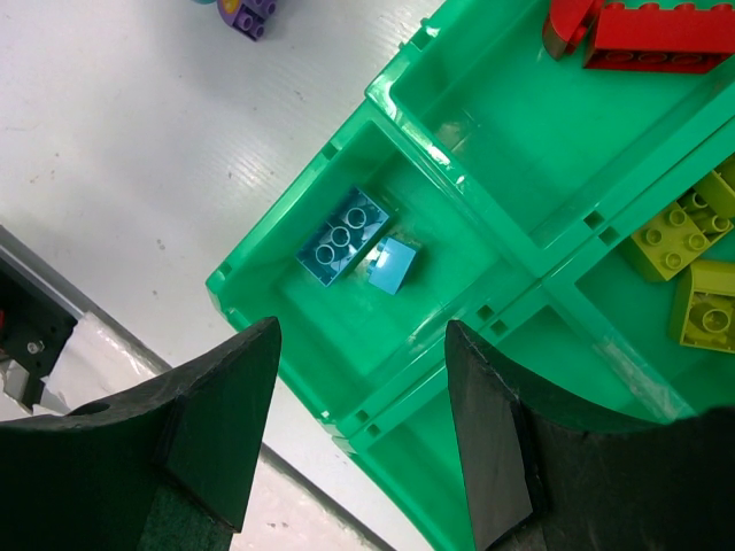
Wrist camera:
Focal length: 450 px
If the camera pans steadily, which direction, right or left, makes the bright green moulded plastic tray at 513,161 drop out of view soonest? left
Which way should the camera pan to push the bright green moulded plastic tray at 513,161 out of the frame as quickly as possible: left or right? left
